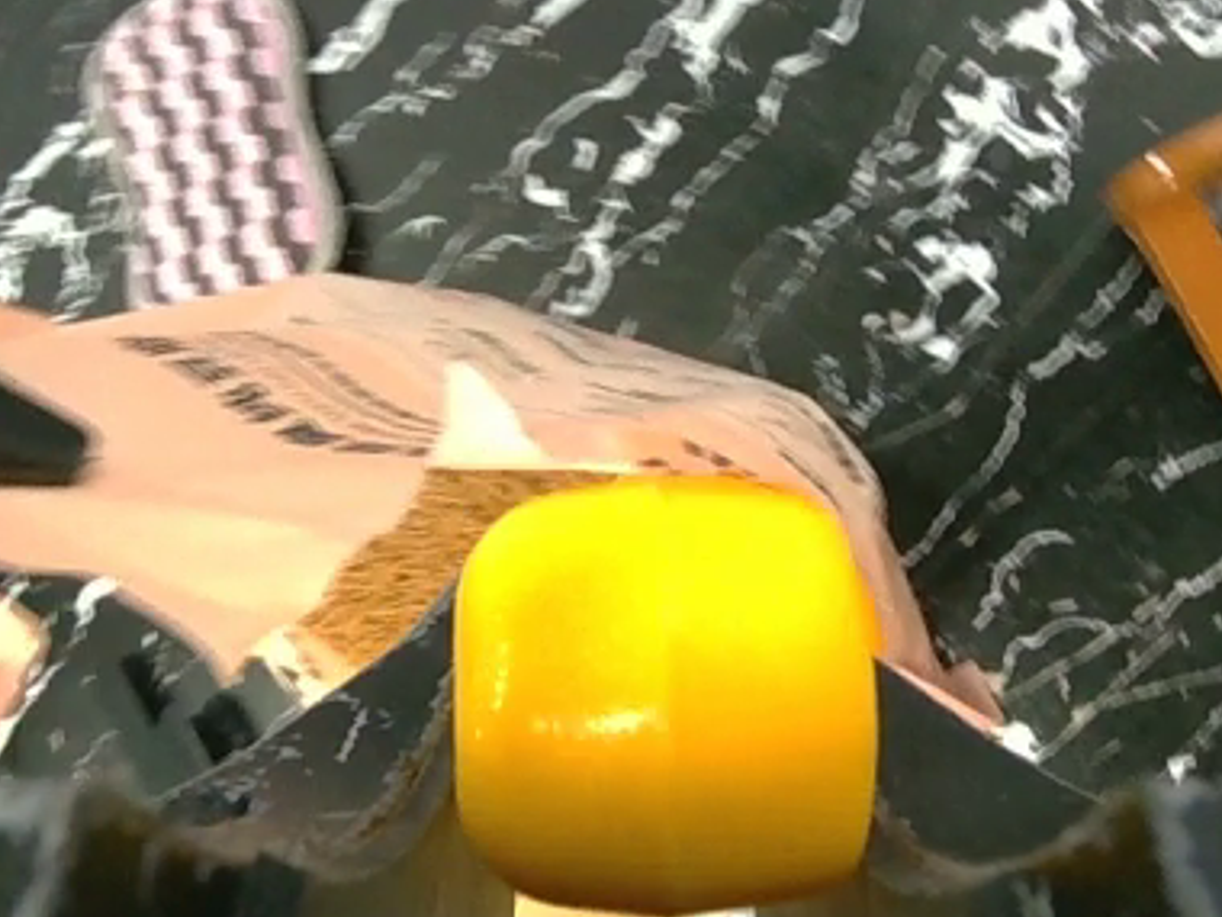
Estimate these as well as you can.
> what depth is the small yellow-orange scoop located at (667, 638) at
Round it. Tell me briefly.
From the lens, the small yellow-orange scoop located at (667, 638) is about 7 cm away.
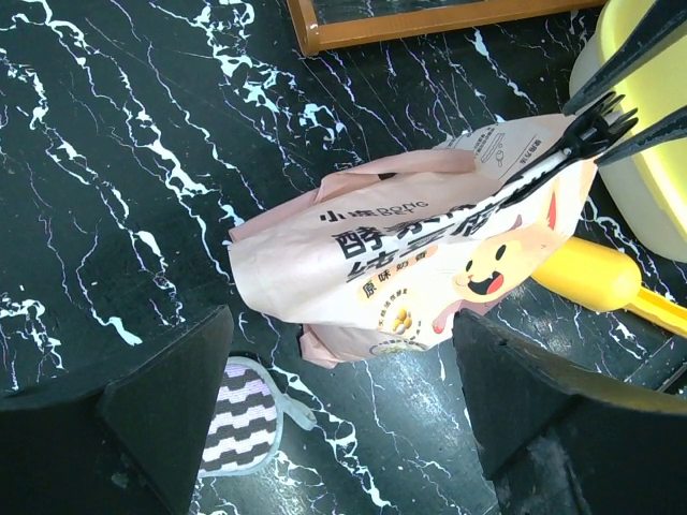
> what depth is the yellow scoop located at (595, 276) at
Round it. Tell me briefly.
From the lens, the yellow scoop located at (595, 276) is about 38 cm away.
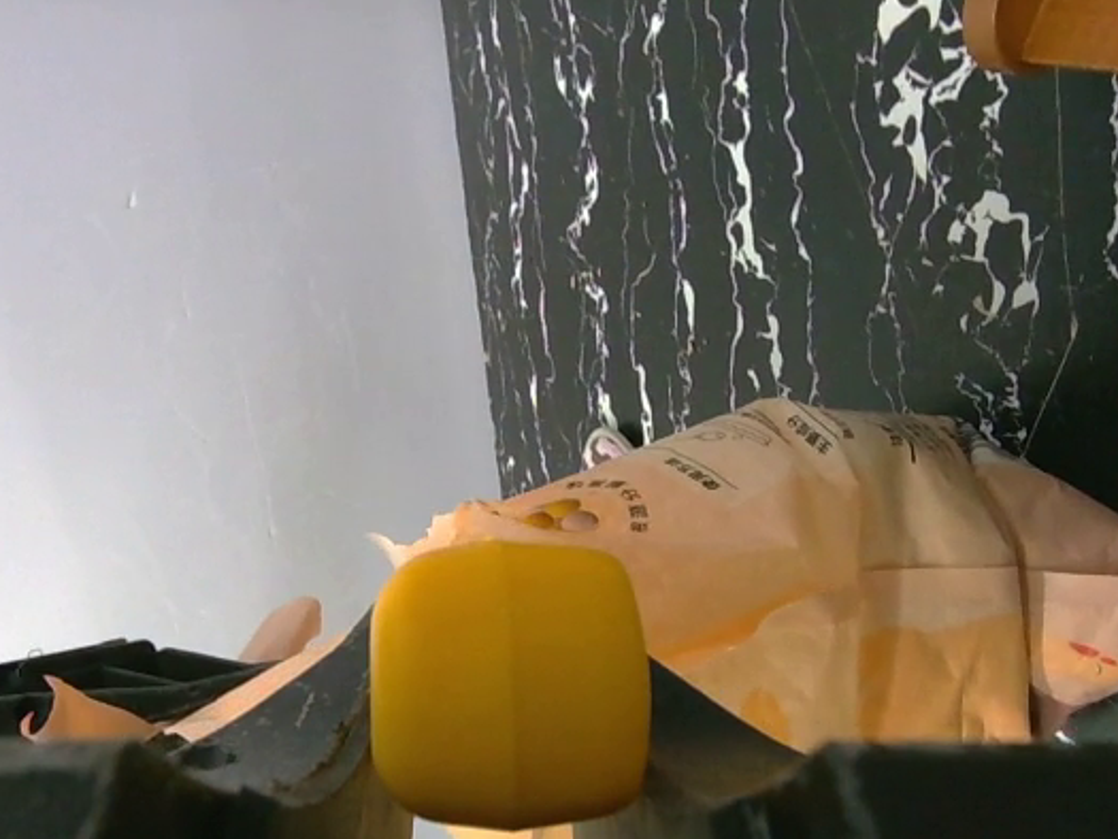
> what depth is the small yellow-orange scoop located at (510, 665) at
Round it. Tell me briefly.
From the lens, the small yellow-orange scoop located at (510, 665) is about 8 cm away.
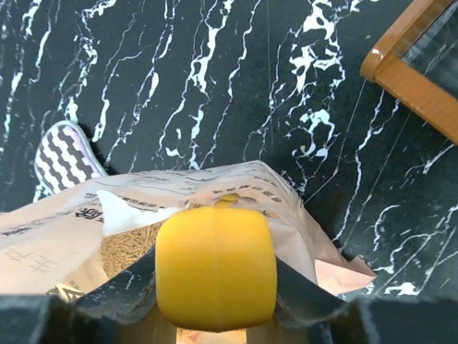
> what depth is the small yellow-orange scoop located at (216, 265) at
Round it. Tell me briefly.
From the lens, the small yellow-orange scoop located at (216, 265) is about 7 cm away.
